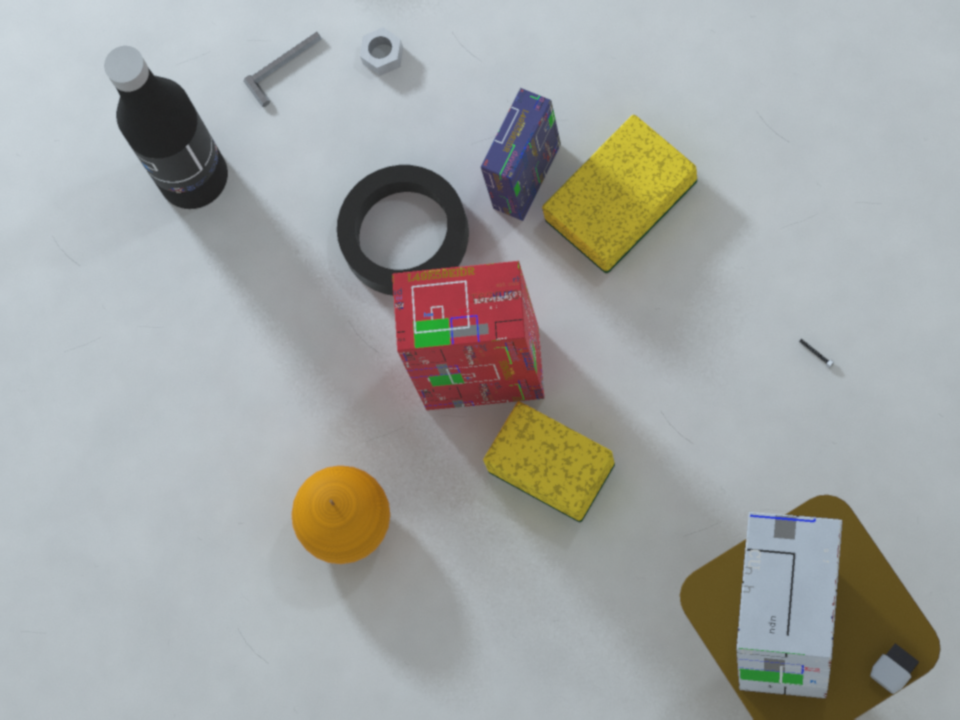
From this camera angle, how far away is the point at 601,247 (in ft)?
6.444

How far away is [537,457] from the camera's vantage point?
6.275 feet

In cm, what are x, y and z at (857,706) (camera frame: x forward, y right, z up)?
(174.5, 26.8, -24.6)

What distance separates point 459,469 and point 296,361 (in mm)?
164

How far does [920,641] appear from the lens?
1.754 m

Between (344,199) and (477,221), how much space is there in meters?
0.110

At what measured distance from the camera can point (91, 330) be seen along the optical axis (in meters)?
2.027

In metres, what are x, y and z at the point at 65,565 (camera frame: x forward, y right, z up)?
(1.970, -0.333, -0.165)

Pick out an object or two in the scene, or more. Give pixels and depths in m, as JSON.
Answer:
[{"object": "plug", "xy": [894, 669], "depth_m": 1.739}, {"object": "hex key", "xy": [275, 66], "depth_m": 2.070}]

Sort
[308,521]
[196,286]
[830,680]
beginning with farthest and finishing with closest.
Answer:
[196,286] → [308,521] → [830,680]

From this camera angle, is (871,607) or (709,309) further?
(709,309)

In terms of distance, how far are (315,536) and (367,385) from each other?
0.154 metres

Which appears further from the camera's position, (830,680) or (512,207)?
(512,207)

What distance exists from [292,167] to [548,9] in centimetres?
25.3

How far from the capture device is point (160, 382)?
6.584 feet

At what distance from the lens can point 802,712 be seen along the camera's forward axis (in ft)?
5.736

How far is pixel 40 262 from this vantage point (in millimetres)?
2050

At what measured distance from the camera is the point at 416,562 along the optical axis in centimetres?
193.8
